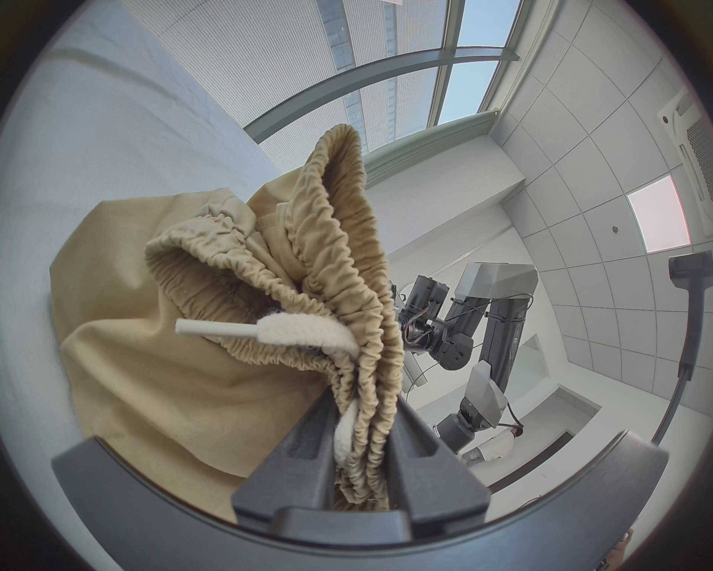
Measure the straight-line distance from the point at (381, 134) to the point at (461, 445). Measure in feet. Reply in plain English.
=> The distance is about 6.9 ft.
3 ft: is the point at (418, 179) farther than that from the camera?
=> yes
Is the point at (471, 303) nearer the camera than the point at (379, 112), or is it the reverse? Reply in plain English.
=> The point at (471, 303) is nearer.
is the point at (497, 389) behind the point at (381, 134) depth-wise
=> no
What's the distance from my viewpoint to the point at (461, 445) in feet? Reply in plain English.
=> I'd say 1.0 ft.
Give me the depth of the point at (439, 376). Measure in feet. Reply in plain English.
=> The depth is 8.0 ft.
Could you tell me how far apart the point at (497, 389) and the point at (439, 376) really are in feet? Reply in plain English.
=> 8.4 ft
